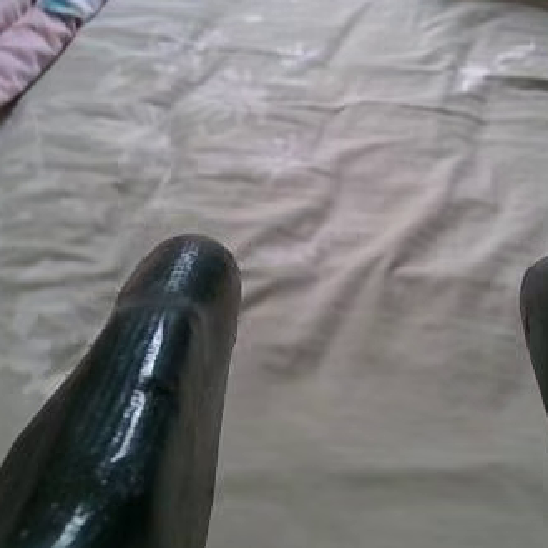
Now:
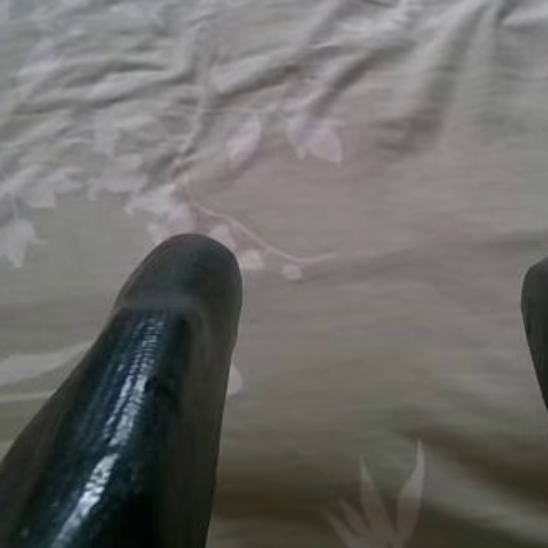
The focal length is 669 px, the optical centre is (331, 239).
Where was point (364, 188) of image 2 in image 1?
[243, 404]
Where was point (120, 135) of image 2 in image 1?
[37, 318]
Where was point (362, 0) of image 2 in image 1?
[281, 232]
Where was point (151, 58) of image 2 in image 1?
[85, 252]
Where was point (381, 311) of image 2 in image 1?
[232, 526]
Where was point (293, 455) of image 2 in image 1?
out of view
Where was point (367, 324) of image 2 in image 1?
[217, 537]
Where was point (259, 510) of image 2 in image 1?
out of view
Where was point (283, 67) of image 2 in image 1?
hidden
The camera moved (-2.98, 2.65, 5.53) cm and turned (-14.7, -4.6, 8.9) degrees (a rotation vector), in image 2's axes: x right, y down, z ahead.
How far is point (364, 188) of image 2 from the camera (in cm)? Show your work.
Match in image 1: (243, 404)
Lens distortion: small
Without the rotation = (243, 404) rotated by (14.7, 4.6, -8.9) degrees = (312, 236)
Shift in x = 312 - 364 = -52 px
Pixels from centre = 312 - 331 = -19 px
Depth = (focal length * move right - pixels from centre * move ahead) / shift = (669 * (-2.98) - (-19) * 5.53) / (-52) = (-1993.62 - (-105.07)) / (-52) = -1888.55 / (-52) = 36.3 cm
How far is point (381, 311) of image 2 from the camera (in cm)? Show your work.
Match in image 1: (232, 526)
Lens distortion: small
Without the rotation = (232, 526) rotated by (14.7, 4.6, -8.9) degrees = (321, 345)
Shift in x = 321 - 381 = -60 px
Pixels from centre = 321 - 331 = -10 px
Depth = (focal length * move right - pixels from centre * move ahead) / shift = (669 * (-2.98) - (-10) * 5.53) / (-60) = (-1993.62 - (-55.3)) / (-60) = -1938.32 / (-60) = 32.3 cm
